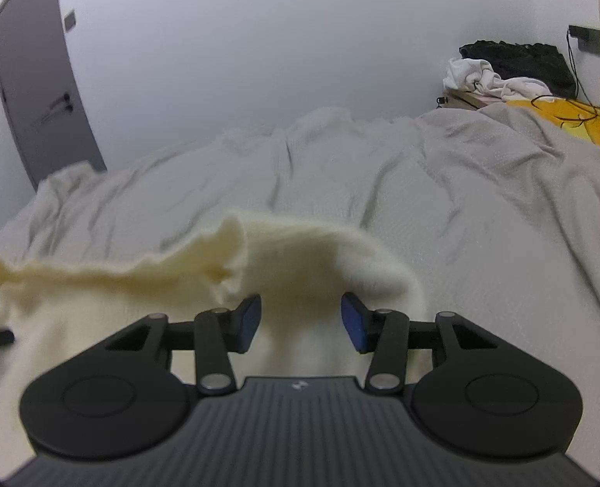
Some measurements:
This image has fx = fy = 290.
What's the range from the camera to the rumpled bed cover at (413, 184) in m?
The rumpled bed cover at (413, 184) is at a depth of 0.317 meters.
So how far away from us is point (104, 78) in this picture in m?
Point (104, 78) appears at a camera distance of 0.934 meters.
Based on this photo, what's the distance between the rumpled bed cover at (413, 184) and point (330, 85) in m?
From the rumpled bed cover at (413, 184) to point (330, 85) it is 0.707 meters.
